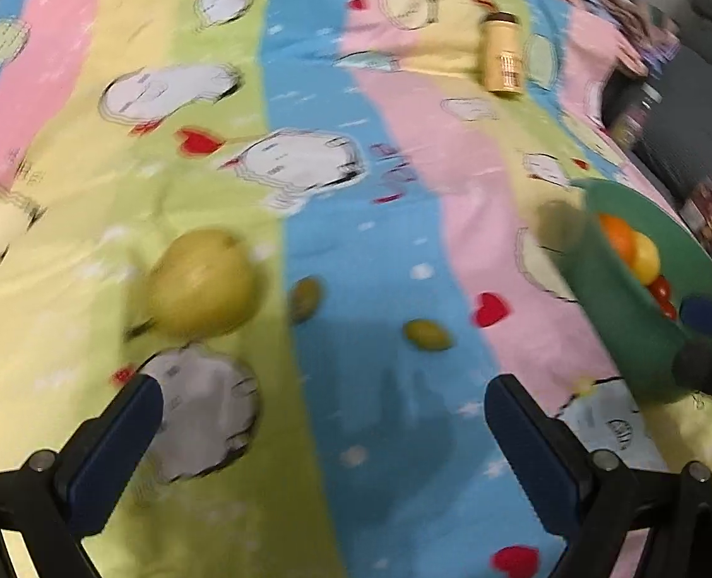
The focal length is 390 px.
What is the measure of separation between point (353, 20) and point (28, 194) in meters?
0.48

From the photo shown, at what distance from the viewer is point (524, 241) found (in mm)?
276

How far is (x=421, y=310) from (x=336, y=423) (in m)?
0.09

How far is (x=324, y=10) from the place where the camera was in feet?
1.47

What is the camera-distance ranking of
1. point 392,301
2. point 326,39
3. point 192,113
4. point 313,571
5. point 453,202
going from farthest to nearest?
point 326,39, point 192,113, point 453,202, point 392,301, point 313,571

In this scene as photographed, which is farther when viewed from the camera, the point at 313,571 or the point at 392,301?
the point at 392,301

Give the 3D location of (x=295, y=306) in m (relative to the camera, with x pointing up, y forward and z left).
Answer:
(-0.011, 0.233, 0.036)

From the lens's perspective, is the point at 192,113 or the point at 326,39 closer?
the point at 192,113

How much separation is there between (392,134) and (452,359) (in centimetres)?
23.8

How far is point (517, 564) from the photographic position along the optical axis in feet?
0.49

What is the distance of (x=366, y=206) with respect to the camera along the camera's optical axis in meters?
0.27

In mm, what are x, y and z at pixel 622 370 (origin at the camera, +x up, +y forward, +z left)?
(-58, 216, -183)

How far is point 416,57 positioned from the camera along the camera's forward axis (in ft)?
1.75

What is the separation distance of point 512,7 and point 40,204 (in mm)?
754

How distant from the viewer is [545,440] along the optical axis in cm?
7.9

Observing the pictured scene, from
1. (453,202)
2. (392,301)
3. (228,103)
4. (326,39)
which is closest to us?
(392,301)

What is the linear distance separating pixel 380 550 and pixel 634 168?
78.0 centimetres

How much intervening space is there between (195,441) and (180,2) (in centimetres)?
53.4

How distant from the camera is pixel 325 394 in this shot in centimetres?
20.5

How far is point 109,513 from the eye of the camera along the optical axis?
0.06 m

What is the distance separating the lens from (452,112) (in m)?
0.44

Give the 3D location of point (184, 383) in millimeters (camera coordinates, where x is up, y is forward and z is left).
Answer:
(-50, 180, 87)
